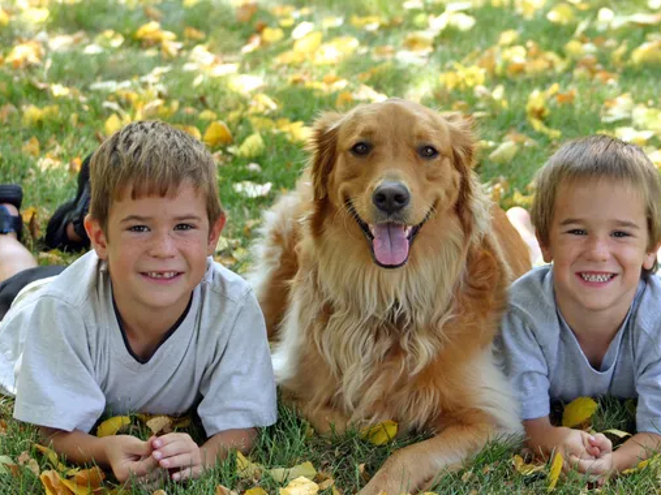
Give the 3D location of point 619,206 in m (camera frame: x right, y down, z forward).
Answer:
(0.97, -0.14, 3.09)

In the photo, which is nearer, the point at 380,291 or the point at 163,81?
the point at 380,291

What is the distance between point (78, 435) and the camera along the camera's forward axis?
2.94 metres

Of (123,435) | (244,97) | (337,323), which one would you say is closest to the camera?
(123,435)

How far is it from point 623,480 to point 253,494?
1157mm

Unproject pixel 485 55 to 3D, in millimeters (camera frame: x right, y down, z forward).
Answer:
(1195, -1481, 7093)

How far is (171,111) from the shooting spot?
5863mm

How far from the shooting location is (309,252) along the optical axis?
3.53 meters

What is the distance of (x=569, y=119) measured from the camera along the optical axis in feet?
19.7

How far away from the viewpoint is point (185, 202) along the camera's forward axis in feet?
9.63

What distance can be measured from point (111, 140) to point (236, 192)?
2.09 meters

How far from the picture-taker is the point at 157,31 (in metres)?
7.60

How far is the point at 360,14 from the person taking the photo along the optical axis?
8.38 meters

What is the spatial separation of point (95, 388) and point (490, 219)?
62.2 inches

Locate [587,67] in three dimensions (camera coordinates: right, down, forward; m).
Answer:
(1.94, -1.37, 6.96)

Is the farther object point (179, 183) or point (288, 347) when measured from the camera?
point (288, 347)

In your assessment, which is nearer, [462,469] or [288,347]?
[462,469]

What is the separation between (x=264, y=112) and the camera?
20.0ft

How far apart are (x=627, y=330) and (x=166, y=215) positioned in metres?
1.67

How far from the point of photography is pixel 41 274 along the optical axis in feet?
12.8

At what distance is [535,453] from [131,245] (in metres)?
1.52

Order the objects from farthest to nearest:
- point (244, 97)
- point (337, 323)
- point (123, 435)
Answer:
point (244, 97) > point (337, 323) > point (123, 435)

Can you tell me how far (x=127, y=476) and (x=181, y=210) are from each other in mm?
826
